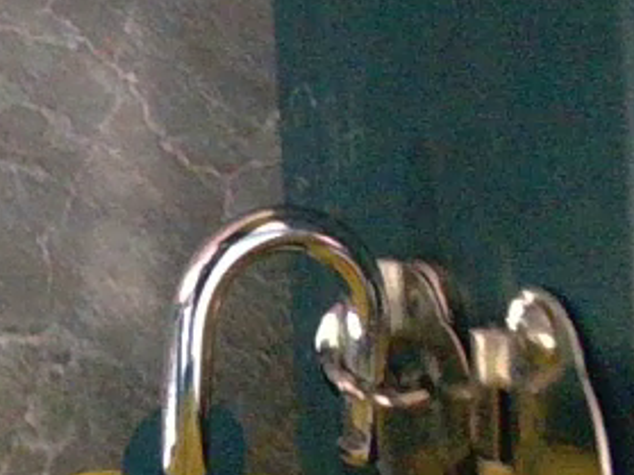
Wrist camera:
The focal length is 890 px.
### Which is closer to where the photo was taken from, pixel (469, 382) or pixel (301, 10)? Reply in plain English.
Looking at pixel (469, 382) and pixel (301, 10), what sits nearer the lens is pixel (469, 382).

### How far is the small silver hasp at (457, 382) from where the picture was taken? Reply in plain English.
The distance from the camera to the small silver hasp at (457, 382) is 3.3 inches.

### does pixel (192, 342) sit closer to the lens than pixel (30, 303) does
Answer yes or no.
yes

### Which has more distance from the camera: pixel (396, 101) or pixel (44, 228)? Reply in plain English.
Between pixel (44, 228) and pixel (396, 101), the greater distance from the camera belongs to pixel (44, 228).

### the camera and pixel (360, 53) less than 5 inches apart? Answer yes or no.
yes

